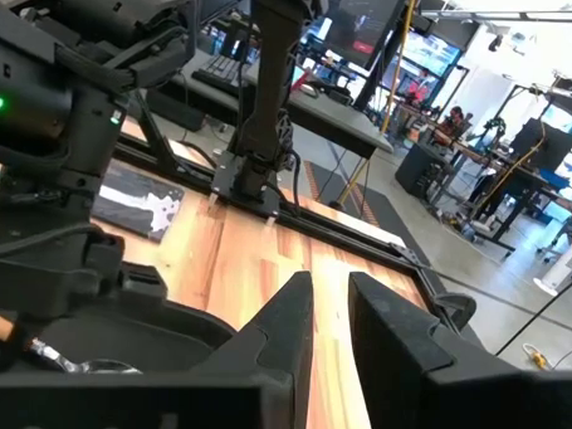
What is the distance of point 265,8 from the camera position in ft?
1.488

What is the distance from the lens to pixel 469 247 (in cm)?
434.1

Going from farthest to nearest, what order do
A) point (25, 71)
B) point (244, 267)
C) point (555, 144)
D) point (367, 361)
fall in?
point (555, 144) > point (244, 267) > point (25, 71) > point (367, 361)

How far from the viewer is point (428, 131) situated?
5089mm

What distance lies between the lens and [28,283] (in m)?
0.215

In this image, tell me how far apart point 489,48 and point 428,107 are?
3.327 feet

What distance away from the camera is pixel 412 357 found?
0.061 meters

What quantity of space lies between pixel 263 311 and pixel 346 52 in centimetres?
115.1

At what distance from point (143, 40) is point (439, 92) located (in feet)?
18.739

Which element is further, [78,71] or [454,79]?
[454,79]

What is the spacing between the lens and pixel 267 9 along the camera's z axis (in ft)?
1.492

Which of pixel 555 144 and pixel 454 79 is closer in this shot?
pixel 555 144

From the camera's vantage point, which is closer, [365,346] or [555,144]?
[365,346]

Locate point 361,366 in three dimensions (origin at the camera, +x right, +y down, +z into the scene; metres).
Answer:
(0.017, 0.034, 0.090)

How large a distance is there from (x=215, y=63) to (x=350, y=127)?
45.0 centimetres

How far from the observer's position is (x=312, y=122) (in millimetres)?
1151

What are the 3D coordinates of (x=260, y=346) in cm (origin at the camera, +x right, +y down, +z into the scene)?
(-0.4, 2.1, 6.6)

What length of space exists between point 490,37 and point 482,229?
2.544 metres

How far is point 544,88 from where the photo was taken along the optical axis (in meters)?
4.977

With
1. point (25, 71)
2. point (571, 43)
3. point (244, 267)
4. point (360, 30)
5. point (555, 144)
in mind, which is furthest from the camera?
point (571, 43)

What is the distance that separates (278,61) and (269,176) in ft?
0.874

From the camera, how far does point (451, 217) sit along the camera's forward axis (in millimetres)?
4511

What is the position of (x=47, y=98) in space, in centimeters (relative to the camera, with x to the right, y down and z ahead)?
(-12.5, -6.1, 21.5)
